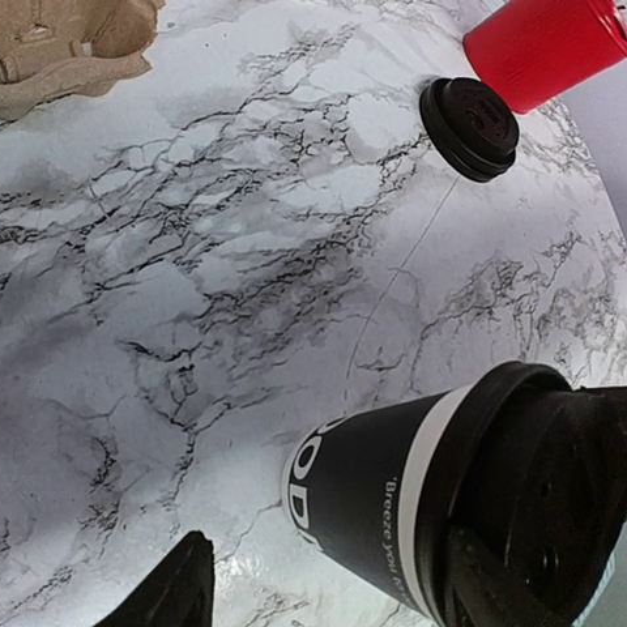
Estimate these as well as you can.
1. Sweeping a ruler's edge top-to-bottom across the picture, which object does it meet first, the loose lid at (469, 127) or the takeout coffee at (361, 503)?
the loose lid
2. Does a push to the right in the image carry the takeout coffee at (361, 503) away from or toward the loose lid at (469, 127)?
toward
3. In a mirror-image copy of the picture, is the loose lid at (469, 127) farther left than the takeout coffee at (361, 503)?
yes
